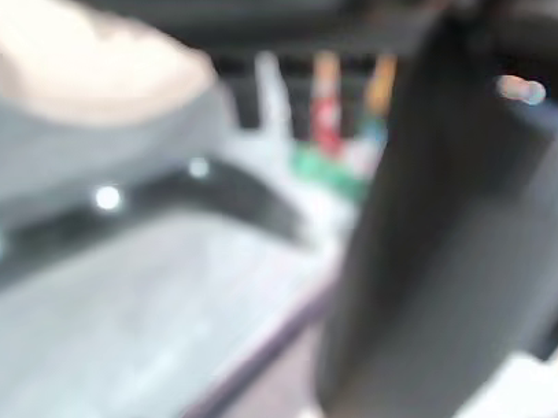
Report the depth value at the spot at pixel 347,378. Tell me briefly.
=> Approximately 8.6 cm.
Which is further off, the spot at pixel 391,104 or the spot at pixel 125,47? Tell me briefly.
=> Farther: the spot at pixel 125,47
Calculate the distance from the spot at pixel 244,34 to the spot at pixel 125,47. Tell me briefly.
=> 18.9 cm or so.
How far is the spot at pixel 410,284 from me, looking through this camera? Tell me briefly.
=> Depth: 6.6 cm.
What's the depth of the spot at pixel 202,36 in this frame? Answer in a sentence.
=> It's roughly 7.0 cm from the lens.
